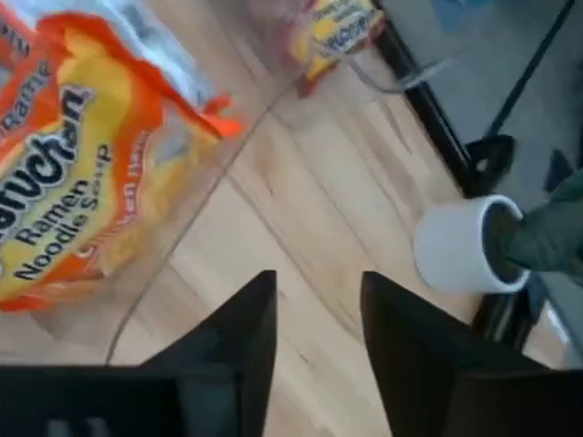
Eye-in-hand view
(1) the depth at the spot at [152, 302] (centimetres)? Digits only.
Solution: 25.6
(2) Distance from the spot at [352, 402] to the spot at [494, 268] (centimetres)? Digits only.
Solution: 17.4
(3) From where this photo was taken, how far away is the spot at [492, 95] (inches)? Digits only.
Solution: 81.6
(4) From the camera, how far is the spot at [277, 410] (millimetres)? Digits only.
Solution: 297
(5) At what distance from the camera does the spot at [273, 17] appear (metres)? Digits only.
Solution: 0.315
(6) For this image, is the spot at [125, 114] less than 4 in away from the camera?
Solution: No.
